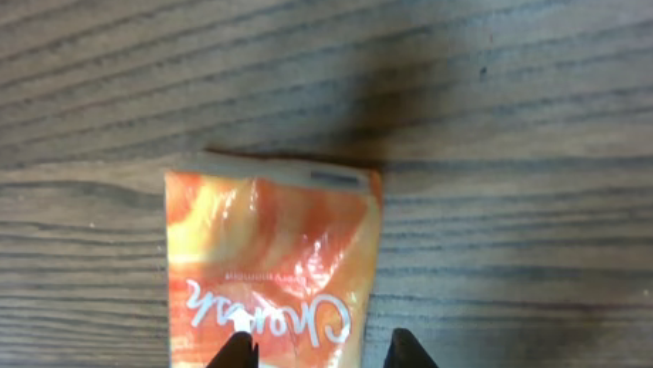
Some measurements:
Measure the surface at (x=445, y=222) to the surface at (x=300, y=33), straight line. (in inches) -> 2.5 inches
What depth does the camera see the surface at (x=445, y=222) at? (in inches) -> 5.0 inches
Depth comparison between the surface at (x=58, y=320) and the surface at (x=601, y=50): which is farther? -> The surface at (x=58, y=320)
